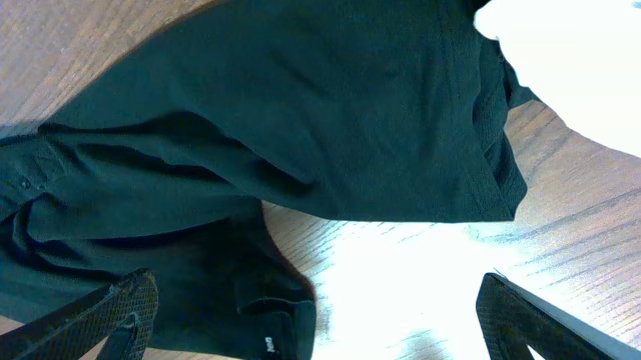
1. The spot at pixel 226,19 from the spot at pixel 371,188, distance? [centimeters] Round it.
~17 centimeters
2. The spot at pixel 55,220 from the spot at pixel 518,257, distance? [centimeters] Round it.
~41 centimeters
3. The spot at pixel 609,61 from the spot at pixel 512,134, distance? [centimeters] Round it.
~7 centimeters
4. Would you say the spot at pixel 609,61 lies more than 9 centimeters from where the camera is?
Yes
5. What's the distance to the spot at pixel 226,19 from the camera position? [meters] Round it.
~0.24 meters
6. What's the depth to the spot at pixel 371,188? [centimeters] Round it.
~26 centimeters
